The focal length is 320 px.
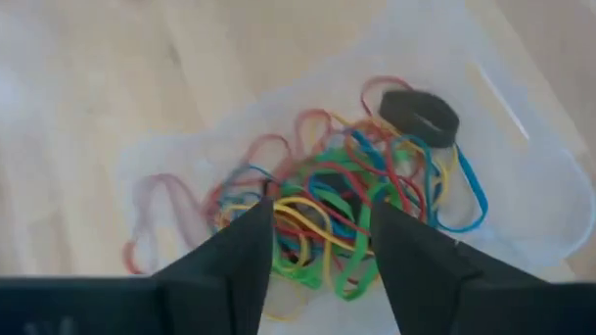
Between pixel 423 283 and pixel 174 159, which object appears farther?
pixel 174 159

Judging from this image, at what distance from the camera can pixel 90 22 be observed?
279 mm

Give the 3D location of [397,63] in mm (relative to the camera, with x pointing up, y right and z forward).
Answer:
(76, 73, 233)

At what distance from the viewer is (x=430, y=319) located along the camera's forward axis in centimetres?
7.0

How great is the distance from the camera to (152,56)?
26.5 centimetres

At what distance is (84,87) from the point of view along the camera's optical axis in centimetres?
27.0

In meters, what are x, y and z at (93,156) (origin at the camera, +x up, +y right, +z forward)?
(0.009, -0.170, 0.258)

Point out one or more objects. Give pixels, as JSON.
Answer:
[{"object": "thick black band", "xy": [418, 114]}]

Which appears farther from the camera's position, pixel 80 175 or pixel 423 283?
pixel 80 175

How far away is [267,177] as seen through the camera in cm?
23.3

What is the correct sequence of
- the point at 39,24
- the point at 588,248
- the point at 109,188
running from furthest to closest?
the point at 39,24
the point at 109,188
the point at 588,248

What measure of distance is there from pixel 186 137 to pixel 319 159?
112mm

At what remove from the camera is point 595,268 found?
7.73 inches

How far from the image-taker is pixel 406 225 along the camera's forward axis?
85 mm

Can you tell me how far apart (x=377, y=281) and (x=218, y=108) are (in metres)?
0.17

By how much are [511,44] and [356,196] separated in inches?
6.17

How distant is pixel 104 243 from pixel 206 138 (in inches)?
4.54

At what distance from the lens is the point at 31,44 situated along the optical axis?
0.937 ft
